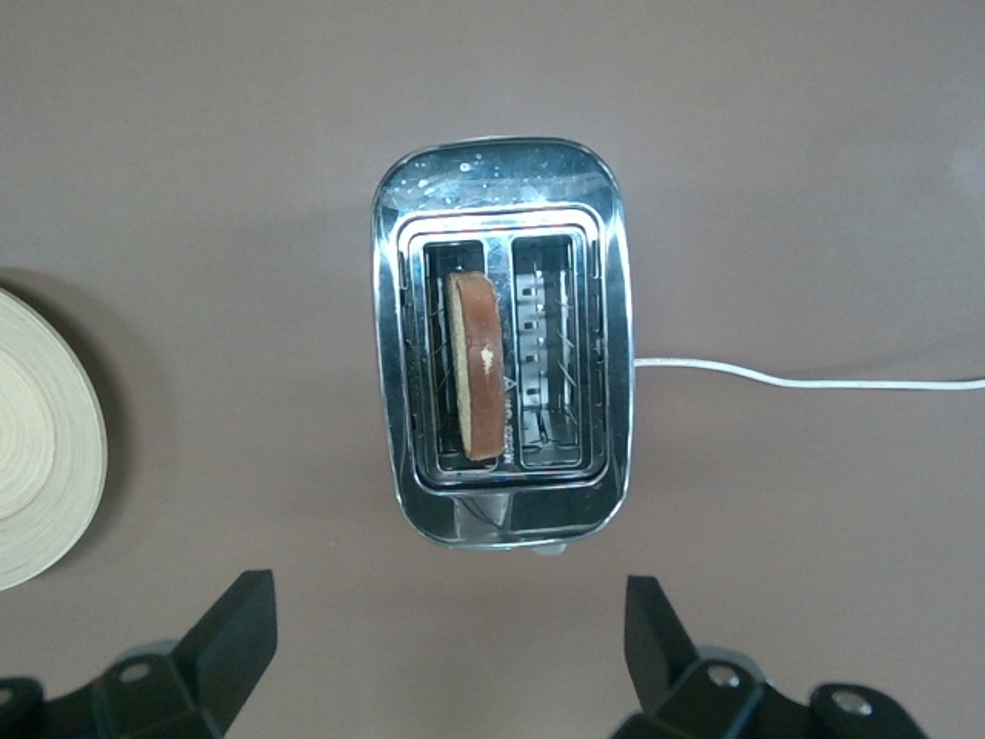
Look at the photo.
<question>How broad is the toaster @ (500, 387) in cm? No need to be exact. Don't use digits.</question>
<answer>fifteen centimetres</answer>
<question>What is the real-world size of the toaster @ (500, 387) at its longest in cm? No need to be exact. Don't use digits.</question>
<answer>twenty-five centimetres</answer>
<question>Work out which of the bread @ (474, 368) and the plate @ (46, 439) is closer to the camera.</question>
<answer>the bread</answer>
